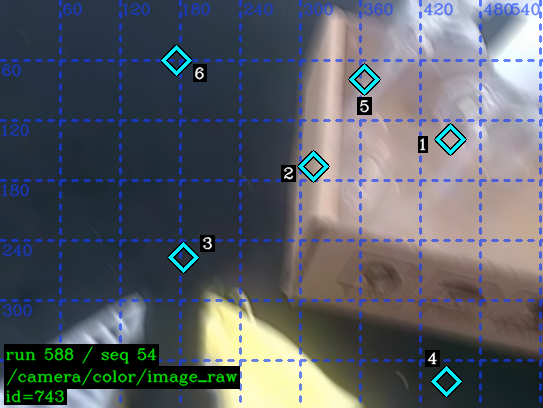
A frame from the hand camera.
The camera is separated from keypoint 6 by 13.6 inches.
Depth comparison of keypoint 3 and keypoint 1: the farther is keypoint 3.
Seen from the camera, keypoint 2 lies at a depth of 9.6 inches.
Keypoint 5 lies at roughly 10.4 inches from the camera.
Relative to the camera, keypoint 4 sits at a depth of 9.4 inches.
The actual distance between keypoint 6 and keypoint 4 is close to 9.0 inches.
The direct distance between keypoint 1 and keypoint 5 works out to 2.7 inches.
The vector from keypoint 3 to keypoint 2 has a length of 2.7 inches.
